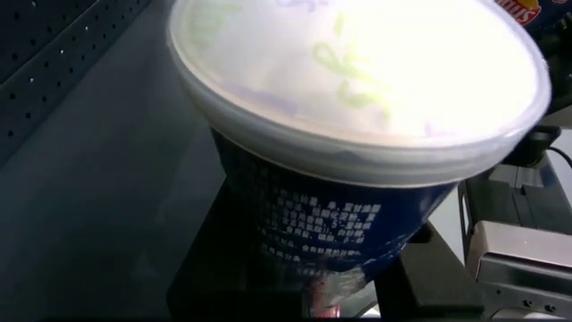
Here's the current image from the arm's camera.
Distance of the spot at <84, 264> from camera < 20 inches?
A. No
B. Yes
B. Yes
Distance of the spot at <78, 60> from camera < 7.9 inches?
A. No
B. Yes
A. No
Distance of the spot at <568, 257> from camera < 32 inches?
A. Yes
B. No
A. Yes
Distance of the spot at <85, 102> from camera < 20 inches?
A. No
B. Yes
B. Yes
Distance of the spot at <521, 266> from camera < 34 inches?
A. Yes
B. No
A. Yes
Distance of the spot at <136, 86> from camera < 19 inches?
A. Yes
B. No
A. Yes
